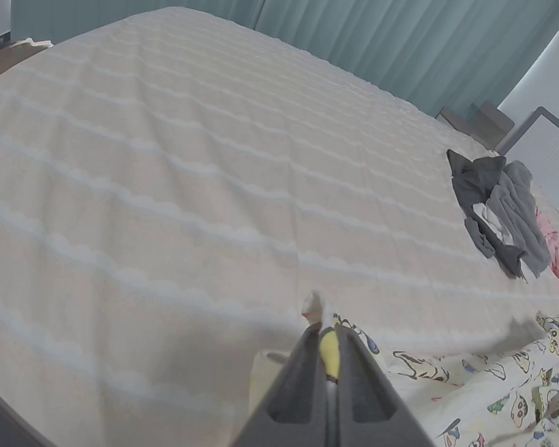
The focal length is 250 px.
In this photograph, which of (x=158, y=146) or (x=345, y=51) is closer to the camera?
(x=158, y=146)

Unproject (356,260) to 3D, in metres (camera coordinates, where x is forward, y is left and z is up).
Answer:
(0.291, -0.092, -0.047)

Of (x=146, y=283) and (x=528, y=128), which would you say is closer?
(x=146, y=283)

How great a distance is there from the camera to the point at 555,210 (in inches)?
25.55

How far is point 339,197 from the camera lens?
0.358 m

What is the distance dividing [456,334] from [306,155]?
0.352 meters

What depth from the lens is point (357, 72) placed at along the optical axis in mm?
1181

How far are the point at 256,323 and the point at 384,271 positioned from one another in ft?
0.575

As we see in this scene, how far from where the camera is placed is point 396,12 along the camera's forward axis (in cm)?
88.9

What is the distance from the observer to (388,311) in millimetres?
259

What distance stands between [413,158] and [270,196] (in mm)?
457

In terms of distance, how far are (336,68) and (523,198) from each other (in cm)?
86.5

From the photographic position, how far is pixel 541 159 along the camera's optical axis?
0.866 m

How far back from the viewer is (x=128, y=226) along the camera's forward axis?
0.742 feet

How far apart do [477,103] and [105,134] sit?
6.639 feet

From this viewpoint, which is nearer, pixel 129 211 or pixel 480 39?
pixel 129 211

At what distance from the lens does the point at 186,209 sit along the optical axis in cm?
26.0

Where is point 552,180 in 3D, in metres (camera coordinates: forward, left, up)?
(0.793, -1.408, 0.194)

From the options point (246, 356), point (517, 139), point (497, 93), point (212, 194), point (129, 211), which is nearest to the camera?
point (246, 356)

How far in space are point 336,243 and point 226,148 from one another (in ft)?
0.656

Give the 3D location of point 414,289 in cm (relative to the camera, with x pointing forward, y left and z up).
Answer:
(29.1, -17.3, -9.1)

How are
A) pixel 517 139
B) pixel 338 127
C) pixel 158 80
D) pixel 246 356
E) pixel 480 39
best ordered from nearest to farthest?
pixel 246 356 < pixel 158 80 < pixel 338 127 < pixel 480 39 < pixel 517 139

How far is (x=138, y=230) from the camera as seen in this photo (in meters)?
0.228
